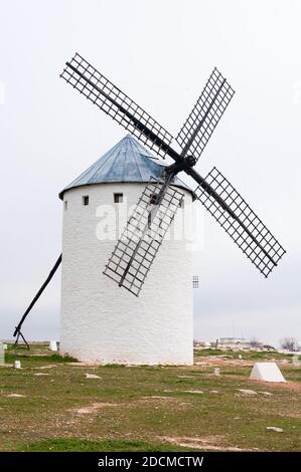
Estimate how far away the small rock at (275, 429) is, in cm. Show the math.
Endpoints: (266, 427), (283, 431)
True size: about 33.2 cm
Size in pixels = sqrt((283 - 266)^2 + (431 - 427)^2) = 17 px
Focal length: about 650 px
Depth = focal length * true size / size in pixels = 650 * 33.2 / 17 = 1269.4 cm
